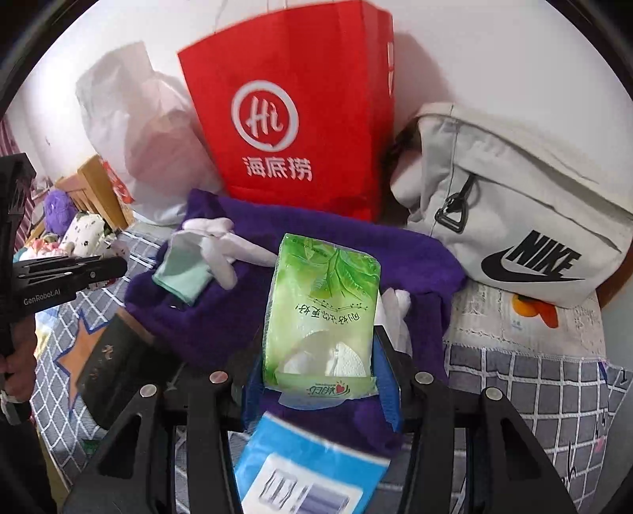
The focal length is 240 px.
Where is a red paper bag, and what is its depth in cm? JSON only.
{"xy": [291, 89], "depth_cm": 18.4}
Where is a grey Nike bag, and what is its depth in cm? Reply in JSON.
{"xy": [524, 193], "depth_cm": 15.7}
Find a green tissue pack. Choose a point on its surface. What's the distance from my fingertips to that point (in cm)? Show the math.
Where the fingertips would meet: pixel (323, 335), depth ≈ 12.9 cm
Green tissue pack: pixel (324, 290), depth ≈ 10.9 cm
Ahead = object depth - fingertip depth = 10.9 - 12.9 = -2.0 cm
Right of the fingertips ≈ 0.0 cm
Down from the fingertips ≈ -2.7 cm
Total distance = √(ahead² + right² + down²) = √((-2.0)² + 0.0² + (-2.7)²) = 3.4 cm
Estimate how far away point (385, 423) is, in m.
0.141
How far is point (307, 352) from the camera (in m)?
0.096
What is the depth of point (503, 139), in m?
0.148
